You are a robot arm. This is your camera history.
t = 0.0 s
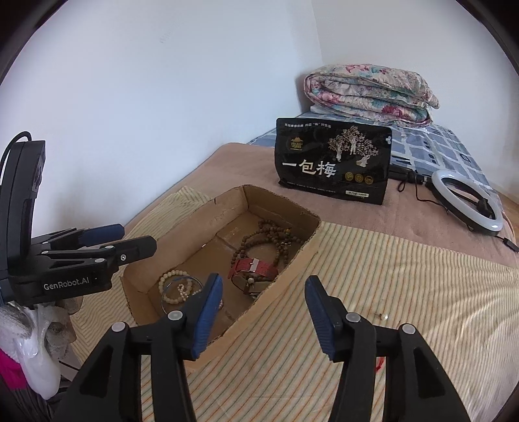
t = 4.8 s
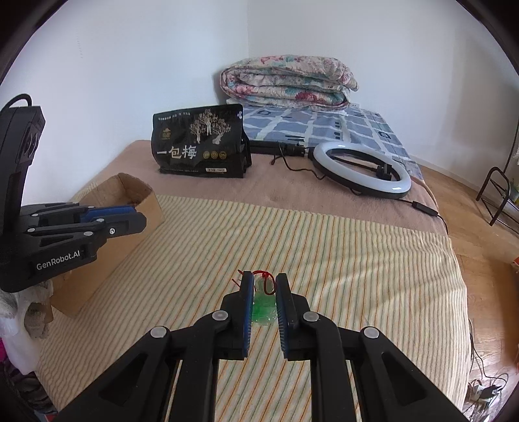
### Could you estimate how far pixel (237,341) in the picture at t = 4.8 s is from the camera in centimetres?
6

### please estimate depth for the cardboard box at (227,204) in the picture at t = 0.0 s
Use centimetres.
35

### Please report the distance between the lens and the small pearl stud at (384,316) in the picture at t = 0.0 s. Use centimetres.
20

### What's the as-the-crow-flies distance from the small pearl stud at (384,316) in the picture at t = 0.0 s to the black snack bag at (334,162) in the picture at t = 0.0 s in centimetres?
29

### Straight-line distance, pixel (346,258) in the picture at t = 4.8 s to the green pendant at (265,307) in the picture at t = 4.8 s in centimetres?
18

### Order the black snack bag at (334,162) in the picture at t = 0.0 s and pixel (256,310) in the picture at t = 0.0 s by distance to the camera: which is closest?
pixel (256,310) in the picture at t = 0.0 s

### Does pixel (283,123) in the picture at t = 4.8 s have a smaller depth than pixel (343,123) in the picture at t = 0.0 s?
no

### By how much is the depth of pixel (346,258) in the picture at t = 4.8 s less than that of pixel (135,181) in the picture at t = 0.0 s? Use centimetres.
19

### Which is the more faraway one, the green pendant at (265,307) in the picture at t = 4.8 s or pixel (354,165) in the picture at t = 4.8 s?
pixel (354,165) in the picture at t = 4.8 s

